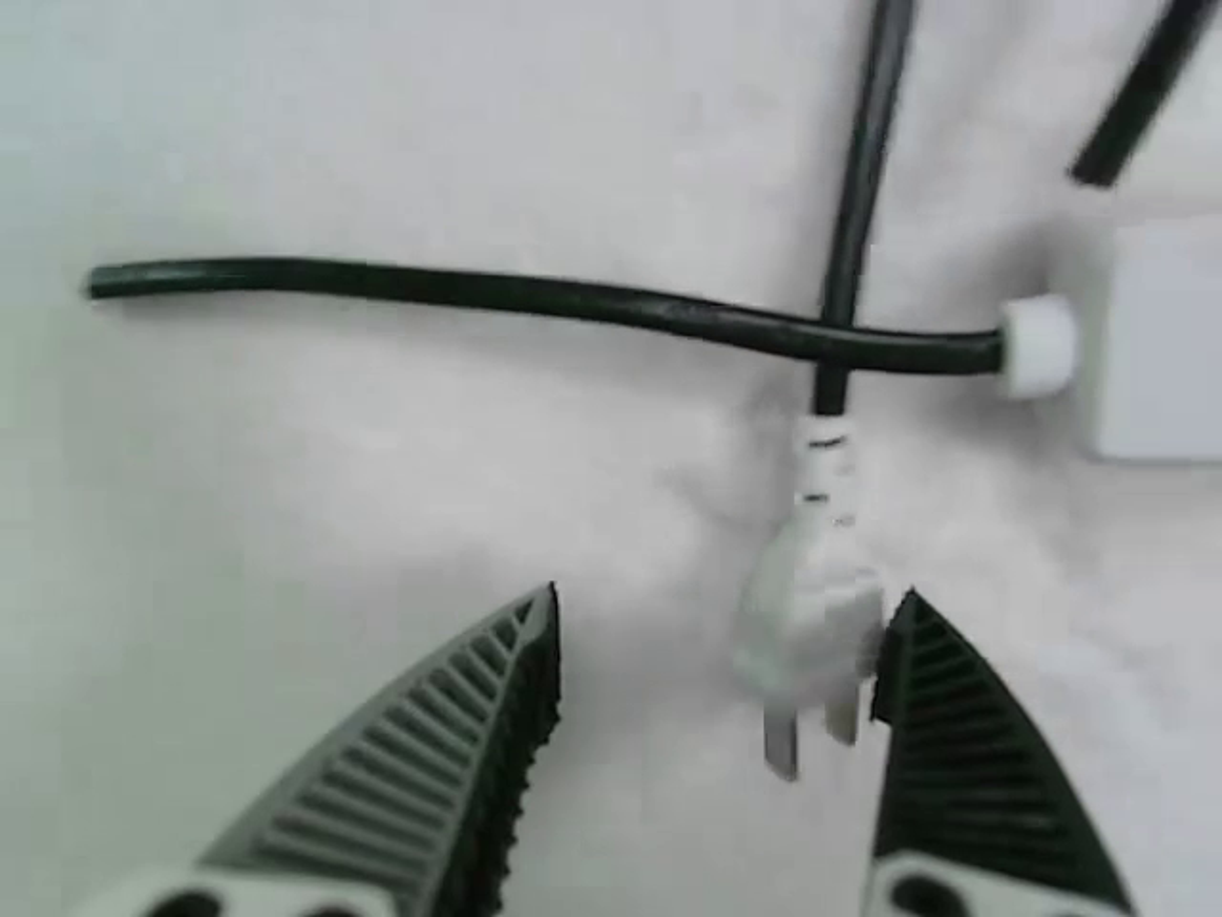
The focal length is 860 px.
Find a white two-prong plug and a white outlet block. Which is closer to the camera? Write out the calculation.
White two-prong plug: pixel (812, 621), depth ≈ 12.9 cm
White outlet block: pixel (1165, 342), depth ≈ 10.7 cm
Compare the depths: 10.7 < 12.9
Closer: white outlet block
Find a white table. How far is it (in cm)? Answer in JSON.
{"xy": [285, 497], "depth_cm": 15.9}
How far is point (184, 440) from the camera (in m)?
0.159
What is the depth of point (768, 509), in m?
0.146
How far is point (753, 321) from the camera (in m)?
0.121
